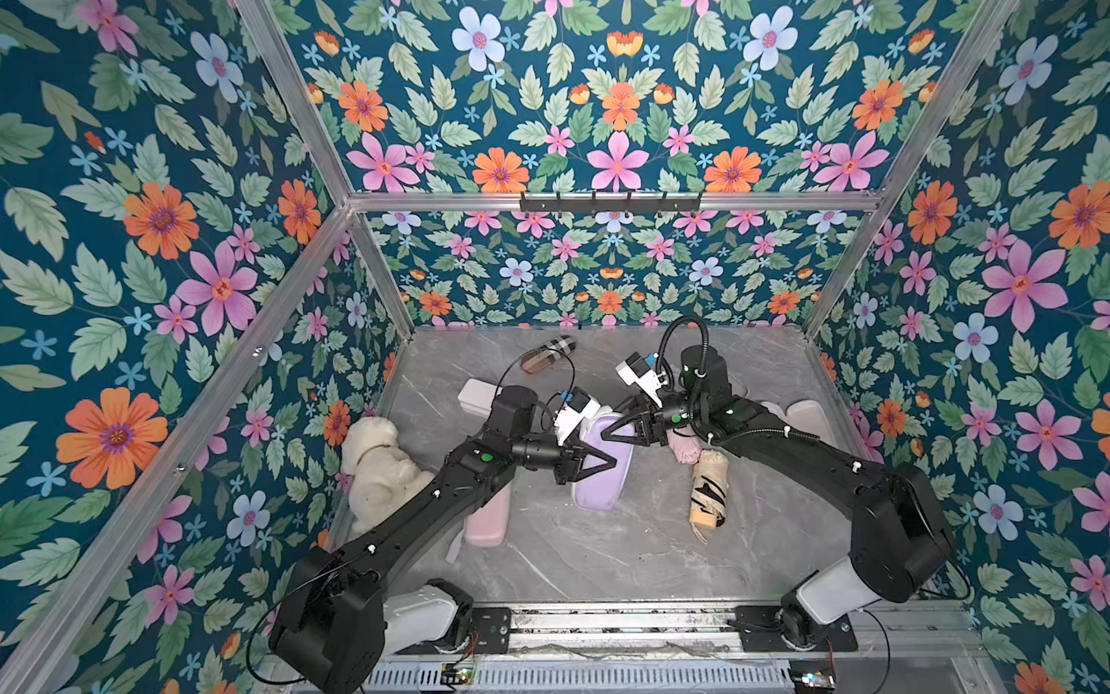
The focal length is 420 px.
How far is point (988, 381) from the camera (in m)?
0.729
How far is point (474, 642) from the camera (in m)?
0.738
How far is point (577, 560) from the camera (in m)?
0.834
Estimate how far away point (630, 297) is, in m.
1.193
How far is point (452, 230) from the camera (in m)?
1.021
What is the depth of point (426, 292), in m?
1.172
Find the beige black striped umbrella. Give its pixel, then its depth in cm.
(712, 468), 91.2 cm
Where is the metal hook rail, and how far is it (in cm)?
(557, 205), 93.6 cm
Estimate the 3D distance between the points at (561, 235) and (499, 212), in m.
0.154
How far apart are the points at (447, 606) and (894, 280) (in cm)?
108.8
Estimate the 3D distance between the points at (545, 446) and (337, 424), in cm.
57.2
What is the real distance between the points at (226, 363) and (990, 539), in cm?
128.4
